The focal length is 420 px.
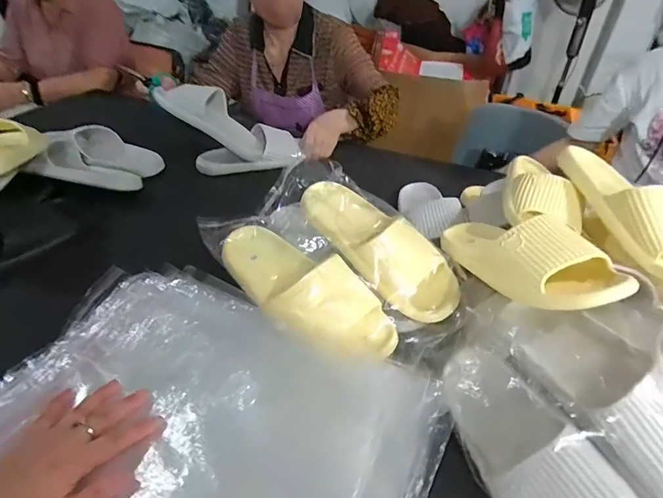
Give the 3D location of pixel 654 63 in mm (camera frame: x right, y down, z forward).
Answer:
(742, -426, 973)

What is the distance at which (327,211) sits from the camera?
601 mm

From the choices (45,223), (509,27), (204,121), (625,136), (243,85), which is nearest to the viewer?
(45,223)

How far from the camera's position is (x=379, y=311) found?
522 millimetres

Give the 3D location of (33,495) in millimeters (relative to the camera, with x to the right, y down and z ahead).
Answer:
(-250, 207, 356)

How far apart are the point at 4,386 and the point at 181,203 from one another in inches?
20.21

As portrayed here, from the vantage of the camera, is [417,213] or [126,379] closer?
[126,379]

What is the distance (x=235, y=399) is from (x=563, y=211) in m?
0.497

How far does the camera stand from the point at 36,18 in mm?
1303

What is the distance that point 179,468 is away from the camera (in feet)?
1.310

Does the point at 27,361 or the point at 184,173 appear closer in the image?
the point at 27,361

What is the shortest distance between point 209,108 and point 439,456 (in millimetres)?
767

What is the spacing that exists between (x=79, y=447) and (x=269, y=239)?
310mm

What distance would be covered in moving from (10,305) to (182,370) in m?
0.367

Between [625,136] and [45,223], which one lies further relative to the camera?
[625,136]

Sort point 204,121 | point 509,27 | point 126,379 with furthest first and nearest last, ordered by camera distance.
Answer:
point 509,27
point 204,121
point 126,379

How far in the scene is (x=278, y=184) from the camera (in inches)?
24.07

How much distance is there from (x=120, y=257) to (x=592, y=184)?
0.805 meters

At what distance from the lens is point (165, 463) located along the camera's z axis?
40.5 centimetres

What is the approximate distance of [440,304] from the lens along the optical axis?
0.557 meters

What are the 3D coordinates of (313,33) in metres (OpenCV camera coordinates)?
(-0.048, -0.572, 1.128)

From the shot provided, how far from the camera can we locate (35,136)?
695mm

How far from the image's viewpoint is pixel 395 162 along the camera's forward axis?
1.097 m
